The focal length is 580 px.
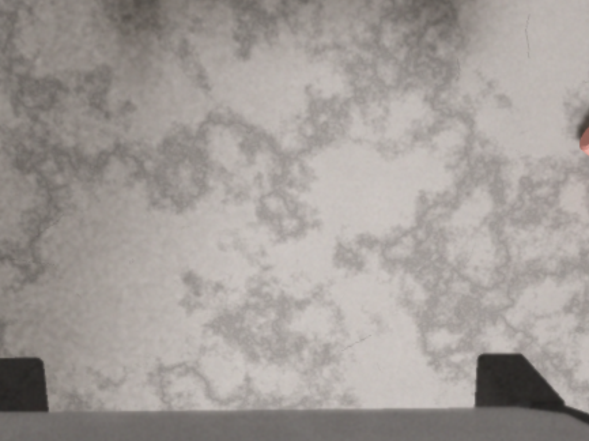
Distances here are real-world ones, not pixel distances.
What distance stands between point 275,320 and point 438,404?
3.20 inches

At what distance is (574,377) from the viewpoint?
24.8 cm

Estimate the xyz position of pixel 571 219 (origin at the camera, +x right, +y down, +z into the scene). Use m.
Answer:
(0.113, 0.000, 0.234)

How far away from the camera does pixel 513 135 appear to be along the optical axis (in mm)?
228

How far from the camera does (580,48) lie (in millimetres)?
220

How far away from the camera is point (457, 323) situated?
244 mm

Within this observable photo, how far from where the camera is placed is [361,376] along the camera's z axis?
0.251m

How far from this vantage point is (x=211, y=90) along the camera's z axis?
22.9cm

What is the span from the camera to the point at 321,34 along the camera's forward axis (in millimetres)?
223

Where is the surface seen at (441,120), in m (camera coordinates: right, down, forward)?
(0.058, -0.039, 0.228)

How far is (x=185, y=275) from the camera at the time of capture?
0.801 feet

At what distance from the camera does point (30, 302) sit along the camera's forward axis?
0.249 metres

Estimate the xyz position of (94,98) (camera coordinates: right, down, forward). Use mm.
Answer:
(-77, -47, 231)
